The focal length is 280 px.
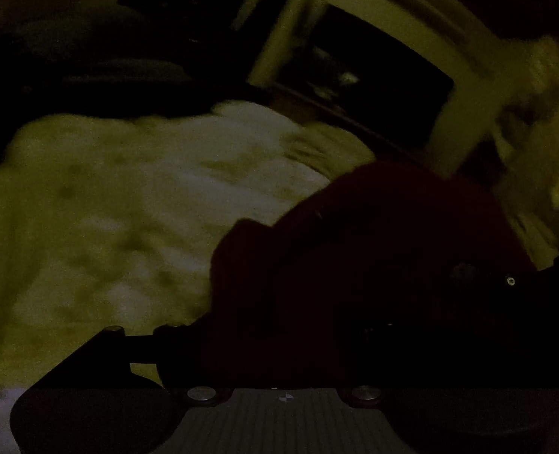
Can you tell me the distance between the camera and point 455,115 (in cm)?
166.4

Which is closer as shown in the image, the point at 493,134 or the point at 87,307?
the point at 87,307

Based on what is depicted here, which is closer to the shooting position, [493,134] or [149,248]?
[149,248]

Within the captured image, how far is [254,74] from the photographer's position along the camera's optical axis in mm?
1504

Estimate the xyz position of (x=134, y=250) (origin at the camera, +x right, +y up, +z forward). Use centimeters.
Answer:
(-15.2, -2.3, 26.5)

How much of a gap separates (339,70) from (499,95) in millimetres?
1275

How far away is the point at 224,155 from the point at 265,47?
1.32 metres

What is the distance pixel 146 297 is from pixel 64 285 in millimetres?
83

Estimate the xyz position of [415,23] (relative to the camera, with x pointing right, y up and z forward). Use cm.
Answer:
(101.7, 156.2, 149.0)

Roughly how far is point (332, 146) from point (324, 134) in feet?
0.25

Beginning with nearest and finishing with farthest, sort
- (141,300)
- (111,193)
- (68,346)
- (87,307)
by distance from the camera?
(68,346)
(87,307)
(141,300)
(111,193)

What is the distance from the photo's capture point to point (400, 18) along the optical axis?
1.49 meters

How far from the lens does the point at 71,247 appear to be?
0.22 m

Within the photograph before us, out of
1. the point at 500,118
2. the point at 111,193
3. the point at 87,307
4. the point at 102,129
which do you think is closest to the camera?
the point at 87,307

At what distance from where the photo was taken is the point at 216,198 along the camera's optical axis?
34.1cm

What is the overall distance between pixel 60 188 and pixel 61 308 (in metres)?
0.15

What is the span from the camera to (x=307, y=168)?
0.63m

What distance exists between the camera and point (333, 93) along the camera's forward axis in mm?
1546

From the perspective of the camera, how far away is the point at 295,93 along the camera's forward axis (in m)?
1.53

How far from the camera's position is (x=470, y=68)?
1558 mm

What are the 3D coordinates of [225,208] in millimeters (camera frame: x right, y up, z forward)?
(-65, 23, 332)

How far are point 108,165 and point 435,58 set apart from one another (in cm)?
226.9

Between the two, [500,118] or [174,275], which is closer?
[174,275]
